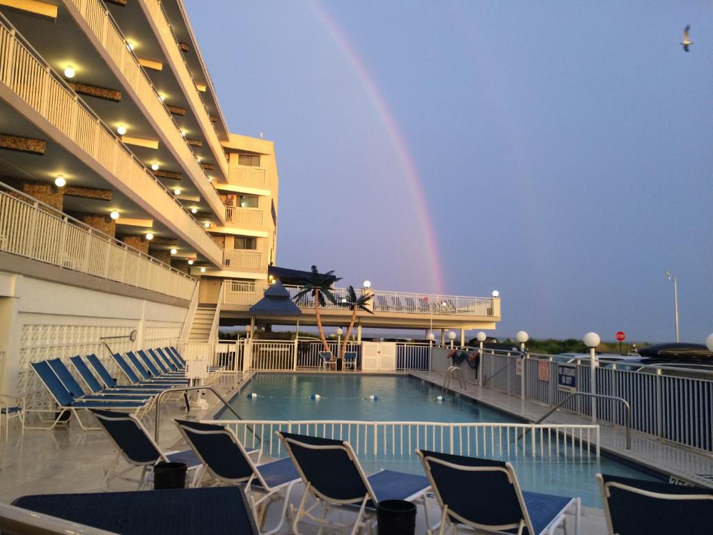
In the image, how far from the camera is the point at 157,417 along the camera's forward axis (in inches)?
279

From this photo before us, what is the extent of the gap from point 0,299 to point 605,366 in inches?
435

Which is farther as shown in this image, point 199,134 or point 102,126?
point 199,134

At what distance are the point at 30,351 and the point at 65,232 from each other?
2350 millimetres

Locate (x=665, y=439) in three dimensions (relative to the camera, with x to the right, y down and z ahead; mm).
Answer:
(5108, 2839, 9523)

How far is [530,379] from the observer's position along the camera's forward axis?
575 inches

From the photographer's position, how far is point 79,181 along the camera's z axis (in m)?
14.3

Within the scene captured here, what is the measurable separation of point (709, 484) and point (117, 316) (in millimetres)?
12924

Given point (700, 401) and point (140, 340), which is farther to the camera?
point (140, 340)

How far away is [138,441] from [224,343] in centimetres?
1943

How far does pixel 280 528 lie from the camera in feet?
14.7

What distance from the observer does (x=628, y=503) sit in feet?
10.3

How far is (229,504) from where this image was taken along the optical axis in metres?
2.26

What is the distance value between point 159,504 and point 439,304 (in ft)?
98.2

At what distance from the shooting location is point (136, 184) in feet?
52.7

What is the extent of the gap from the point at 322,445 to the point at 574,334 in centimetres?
5972

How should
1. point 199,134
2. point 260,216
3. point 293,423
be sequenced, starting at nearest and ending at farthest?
point 293,423 → point 199,134 → point 260,216

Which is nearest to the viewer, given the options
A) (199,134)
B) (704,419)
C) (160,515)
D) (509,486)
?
(160,515)

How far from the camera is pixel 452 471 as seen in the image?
3.73 m

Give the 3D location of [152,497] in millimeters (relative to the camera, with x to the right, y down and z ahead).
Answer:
(-850, 954, 2395)

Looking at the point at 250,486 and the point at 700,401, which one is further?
the point at 700,401

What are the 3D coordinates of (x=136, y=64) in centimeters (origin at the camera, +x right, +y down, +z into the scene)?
(-599, -551, 1564)

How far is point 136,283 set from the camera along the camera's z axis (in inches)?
624
